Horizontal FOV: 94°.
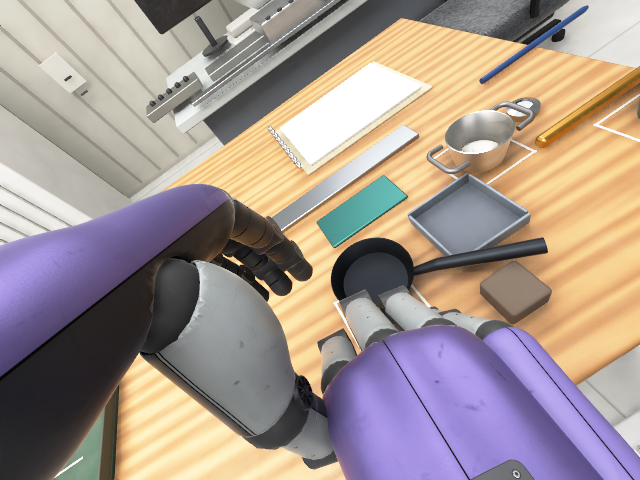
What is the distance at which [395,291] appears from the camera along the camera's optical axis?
275mm

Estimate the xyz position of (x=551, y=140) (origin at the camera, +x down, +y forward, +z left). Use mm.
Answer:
(-171, 518, -399)

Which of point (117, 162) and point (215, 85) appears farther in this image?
point (117, 162)

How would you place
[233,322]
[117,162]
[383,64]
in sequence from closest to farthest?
[233,322], [383,64], [117,162]

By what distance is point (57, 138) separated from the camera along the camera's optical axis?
246.2 centimetres

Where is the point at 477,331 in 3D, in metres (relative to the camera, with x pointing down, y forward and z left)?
(0.060, 0.198, -0.104)

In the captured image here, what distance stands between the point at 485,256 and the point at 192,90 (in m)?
1.492

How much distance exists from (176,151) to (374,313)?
315.5 cm

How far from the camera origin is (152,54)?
7.771 feet

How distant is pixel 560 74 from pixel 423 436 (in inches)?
30.23

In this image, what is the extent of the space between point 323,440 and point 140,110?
10.180 ft

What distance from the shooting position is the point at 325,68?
1565 millimetres

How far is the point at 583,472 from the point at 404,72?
0.925 m

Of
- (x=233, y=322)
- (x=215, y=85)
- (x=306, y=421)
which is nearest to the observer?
(x=233, y=322)

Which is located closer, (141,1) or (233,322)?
(233,322)

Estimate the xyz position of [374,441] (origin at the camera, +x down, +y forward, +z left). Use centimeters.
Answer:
(9.9, 14.8, -2.7)

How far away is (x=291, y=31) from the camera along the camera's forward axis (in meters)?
1.298

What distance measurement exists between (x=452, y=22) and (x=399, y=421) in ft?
5.907

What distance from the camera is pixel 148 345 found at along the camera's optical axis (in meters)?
0.113

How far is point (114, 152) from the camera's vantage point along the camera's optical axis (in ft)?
8.830

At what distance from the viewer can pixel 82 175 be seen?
6.769 feet

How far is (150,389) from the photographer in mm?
602
